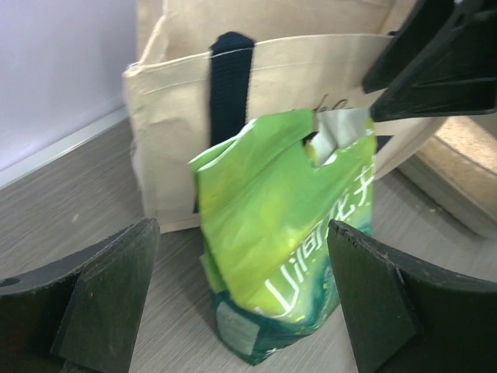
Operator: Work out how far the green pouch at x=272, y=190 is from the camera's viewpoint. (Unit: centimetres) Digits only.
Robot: 20.3
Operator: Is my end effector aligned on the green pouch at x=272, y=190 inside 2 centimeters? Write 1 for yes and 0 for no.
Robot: 0
